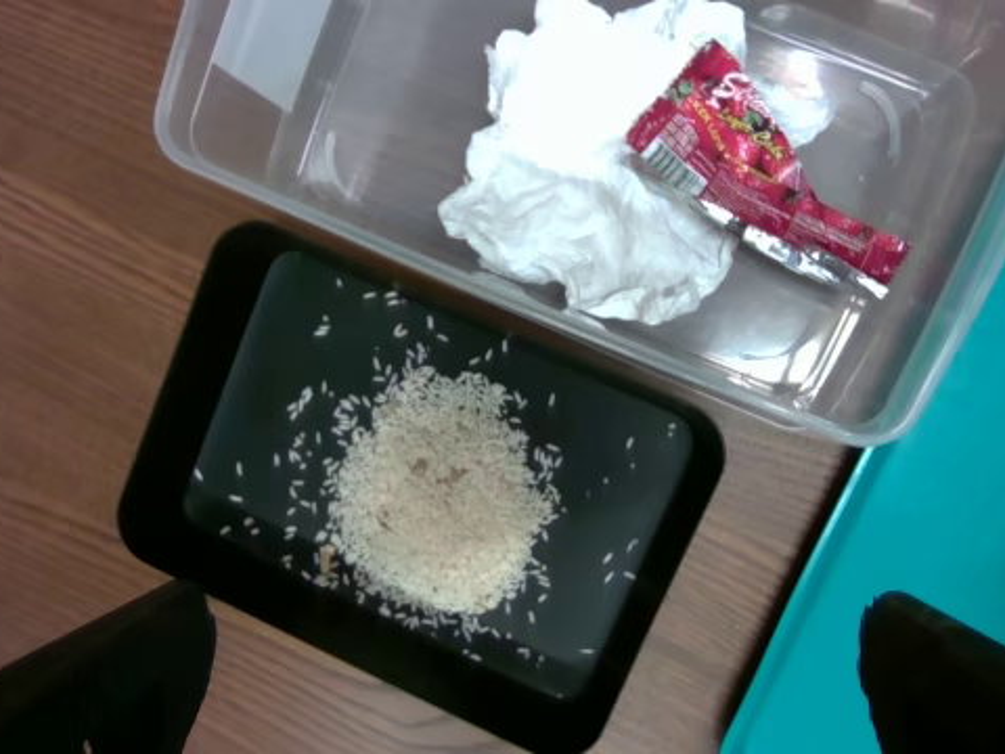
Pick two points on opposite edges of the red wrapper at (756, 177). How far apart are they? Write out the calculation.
True size ≈ 12.8 cm
Edges: (669, 90), (869, 290)
Apparent size = sqrt((869 - 669)^2 + (290 - 90)^2) = 283 px
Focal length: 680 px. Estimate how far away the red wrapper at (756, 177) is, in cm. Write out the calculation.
Distance = focal length * true size / apparent size = 680 * 12.8 / 283 = 30.8 cm
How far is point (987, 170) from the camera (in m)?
0.32
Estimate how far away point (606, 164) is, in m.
0.33
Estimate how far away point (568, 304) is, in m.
0.33
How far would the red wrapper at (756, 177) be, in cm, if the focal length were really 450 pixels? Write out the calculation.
Distance = focal length * true size / apparent size = 450 * 12.8 / 283 = 20.4 cm
